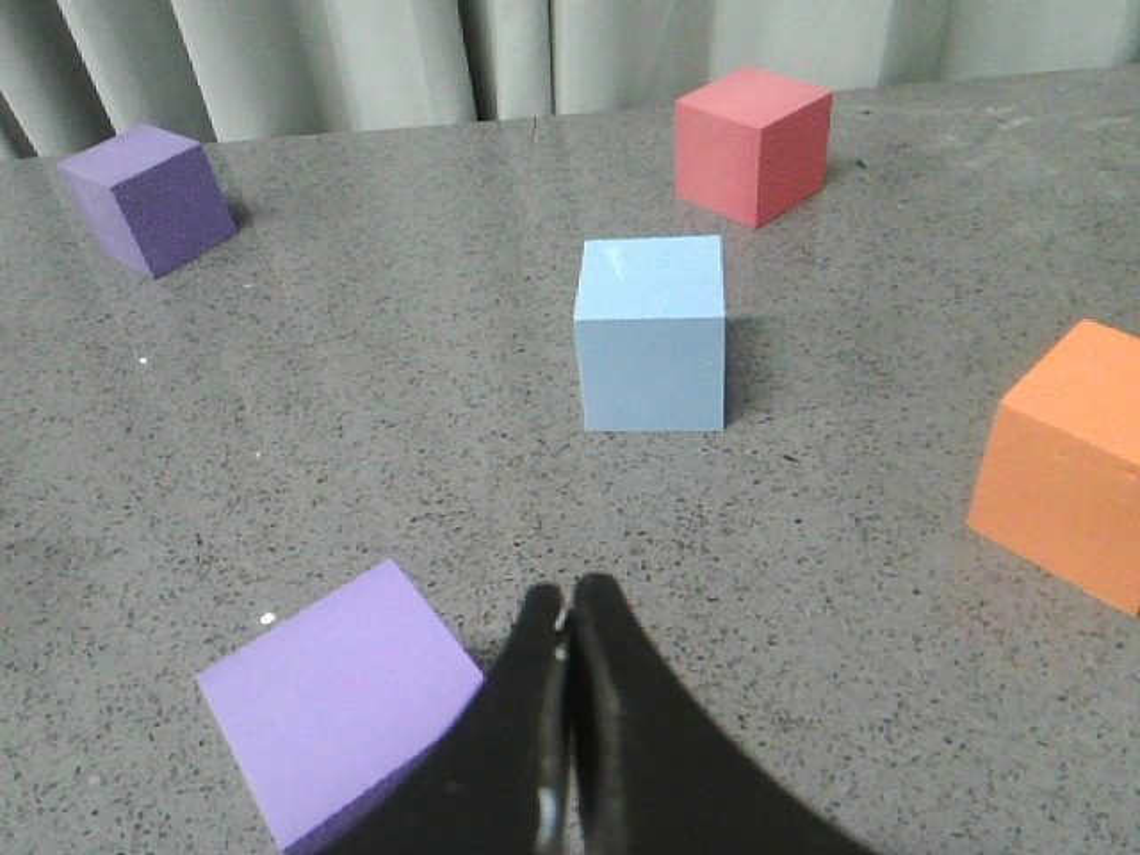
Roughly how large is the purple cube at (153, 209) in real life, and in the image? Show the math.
Physical size: about 8.1 cm
Opposite edges: (121, 136), (178, 264)
Size in pixels = sqrt((178 - 121)^2 + (264 - 136)^2) = 140 px
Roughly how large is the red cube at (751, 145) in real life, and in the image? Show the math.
Physical size: about 9.1 cm
Opposite edges: (746, 223), (756, 70)
Size in pixels = sqrt((756 - 746)^2 + (223 - 70)^2) = 153 px
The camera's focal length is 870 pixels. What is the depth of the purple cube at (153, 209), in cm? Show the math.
Distance = focal length * physical size / size in pixels = 870 * 8.1 / 140 = 50.3 cm
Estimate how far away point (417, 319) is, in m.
0.46
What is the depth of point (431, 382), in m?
0.42
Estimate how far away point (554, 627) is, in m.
0.10
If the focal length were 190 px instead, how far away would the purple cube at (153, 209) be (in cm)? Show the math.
Distance = focal length * physical size / size in pixels = 190 * 8.1 / 140 = 11.0 cm
